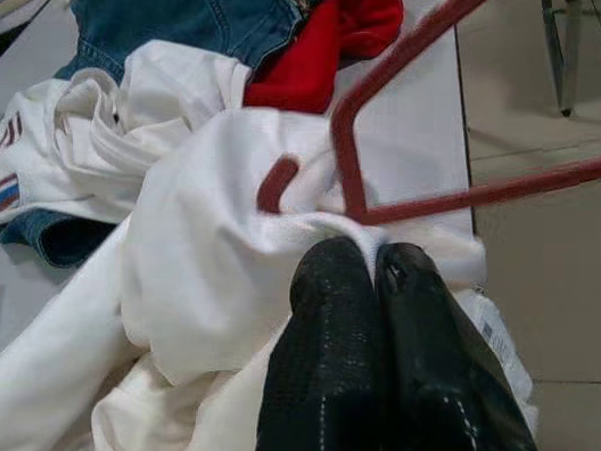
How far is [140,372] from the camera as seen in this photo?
18.2 cm

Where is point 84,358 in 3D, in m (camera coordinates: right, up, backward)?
(-0.084, -0.052, -0.184)

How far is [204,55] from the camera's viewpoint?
30.0 centimetres

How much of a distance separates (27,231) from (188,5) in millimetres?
215

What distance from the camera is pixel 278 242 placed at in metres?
0.108

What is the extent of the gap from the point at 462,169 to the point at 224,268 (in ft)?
0.564

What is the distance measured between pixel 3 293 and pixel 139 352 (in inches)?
8.97

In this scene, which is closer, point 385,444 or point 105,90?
point 385,444

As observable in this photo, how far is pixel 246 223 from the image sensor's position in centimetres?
11.8

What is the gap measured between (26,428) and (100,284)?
5.9 cm

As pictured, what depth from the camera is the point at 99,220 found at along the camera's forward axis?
0.302 meters

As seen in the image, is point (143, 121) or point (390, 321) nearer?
point (390, 321)

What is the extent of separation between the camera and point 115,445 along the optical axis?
0.175m

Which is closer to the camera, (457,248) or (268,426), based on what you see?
(268,426)

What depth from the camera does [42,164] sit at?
1.151 ft

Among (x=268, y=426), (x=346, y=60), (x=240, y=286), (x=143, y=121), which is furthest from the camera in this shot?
(x=346, y=60)

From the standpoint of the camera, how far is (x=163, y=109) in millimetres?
281

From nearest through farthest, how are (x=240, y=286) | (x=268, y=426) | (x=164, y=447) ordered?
(x=268, y=426) → (x=240, y=286) → (x=164, y=447)

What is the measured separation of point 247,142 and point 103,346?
0.333ft

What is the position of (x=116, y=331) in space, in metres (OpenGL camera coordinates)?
(-0.072, -0.042, -0.185)

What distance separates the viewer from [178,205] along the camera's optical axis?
0.451 feet

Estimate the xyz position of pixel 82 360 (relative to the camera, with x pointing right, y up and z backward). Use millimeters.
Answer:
(-85, -53, -184)

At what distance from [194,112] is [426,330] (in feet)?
0.806
